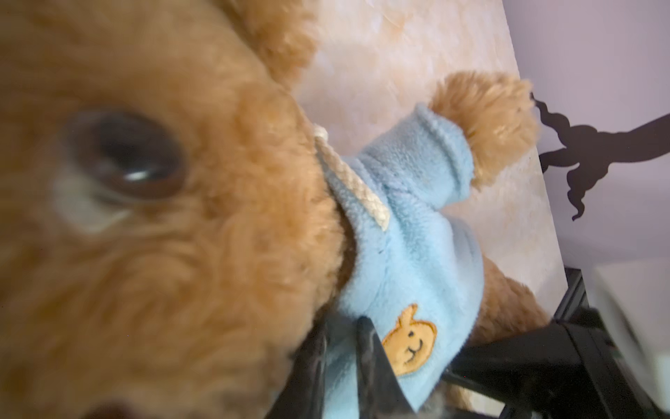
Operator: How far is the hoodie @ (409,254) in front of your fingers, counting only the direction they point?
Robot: around 1.7 cm
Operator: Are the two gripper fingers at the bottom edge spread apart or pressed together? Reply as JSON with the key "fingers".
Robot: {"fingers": "spread apart"}
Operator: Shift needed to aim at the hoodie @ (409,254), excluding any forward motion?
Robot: 3.1 cm to the right / 2.4 cm up
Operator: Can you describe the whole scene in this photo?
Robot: A fluffy tan stuffed animal wearing a light blue top with an orange animal-face patch fills much of the view, its face very close to the camera. Behind it are a mottled beige surface and a pale lavender-grey area with a dark, branch-like shape. Dark gripper fingers reach in from the bottom, and other black parts show at the lower right.
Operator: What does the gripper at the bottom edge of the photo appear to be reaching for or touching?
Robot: Its dark fingers are right up against a plush toy in clothing.
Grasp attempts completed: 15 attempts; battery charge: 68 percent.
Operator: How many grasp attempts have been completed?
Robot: 15 attempts have been completed.
